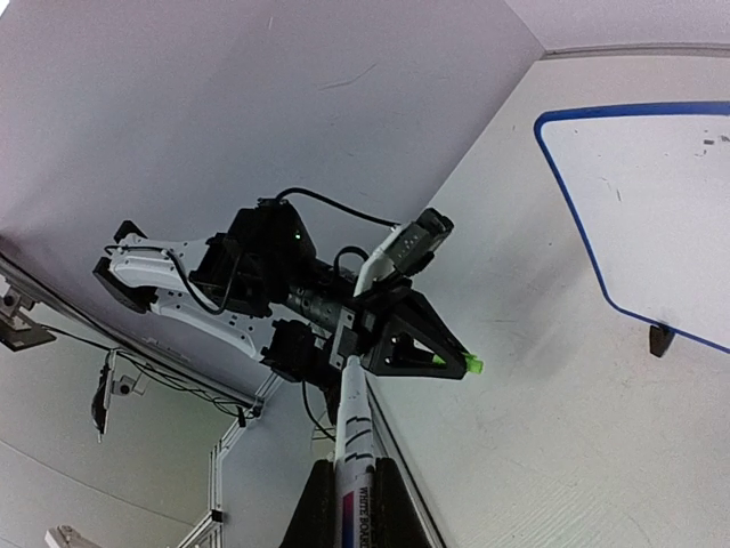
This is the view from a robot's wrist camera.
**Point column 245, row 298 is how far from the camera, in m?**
Roughly 0.372 m.

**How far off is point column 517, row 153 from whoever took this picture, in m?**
The depth is 0.609 m.

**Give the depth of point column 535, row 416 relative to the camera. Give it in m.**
Depth: 0.358 m.

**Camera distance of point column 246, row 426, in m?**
I'd say 0.892 m.

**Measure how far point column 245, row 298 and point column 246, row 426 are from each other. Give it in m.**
Somewhere around 0.646 m.

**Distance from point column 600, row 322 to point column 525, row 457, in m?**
They're about 0.157 m apart.

